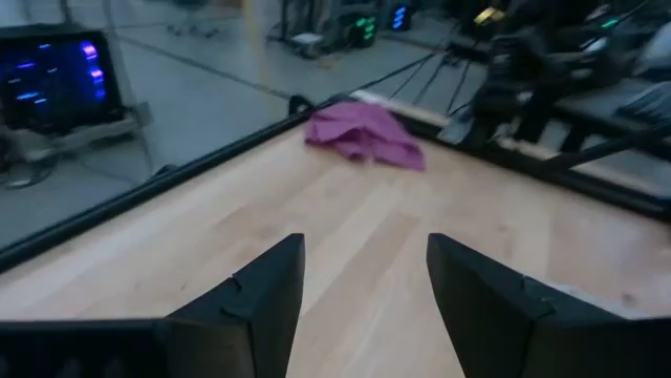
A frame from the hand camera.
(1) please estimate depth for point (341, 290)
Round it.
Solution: 41cm
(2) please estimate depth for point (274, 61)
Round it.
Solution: 385cm
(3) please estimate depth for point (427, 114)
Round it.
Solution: 88cm
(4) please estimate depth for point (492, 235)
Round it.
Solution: 53cm
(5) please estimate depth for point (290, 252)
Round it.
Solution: 9cm
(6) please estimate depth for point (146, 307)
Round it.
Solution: 36cm
